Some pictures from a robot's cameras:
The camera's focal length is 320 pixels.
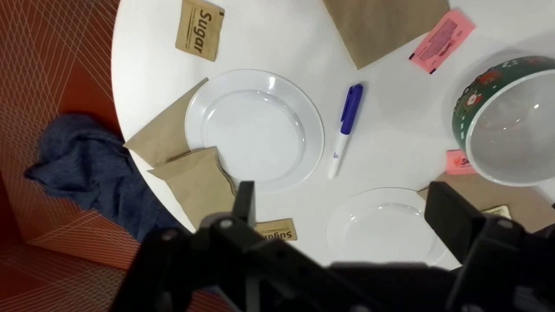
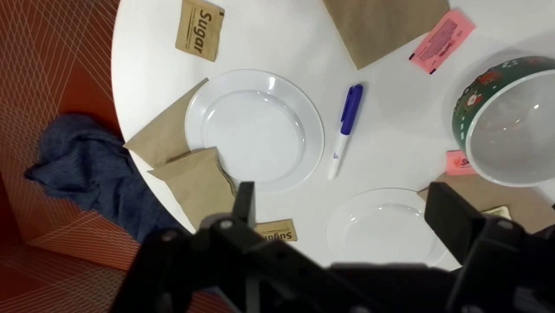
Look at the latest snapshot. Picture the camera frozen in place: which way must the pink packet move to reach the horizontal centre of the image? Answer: Left
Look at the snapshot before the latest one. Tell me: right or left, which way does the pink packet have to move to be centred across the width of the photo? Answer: Left
